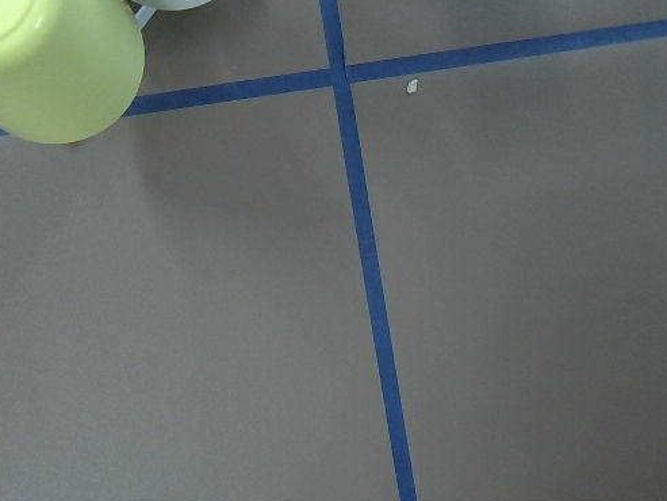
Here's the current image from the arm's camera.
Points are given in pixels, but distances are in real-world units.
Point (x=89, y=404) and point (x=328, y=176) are 18.0 centimeters apart.
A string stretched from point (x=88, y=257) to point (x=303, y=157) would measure 12.8 centimeters.
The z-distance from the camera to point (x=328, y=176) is 34.8 centimeters.
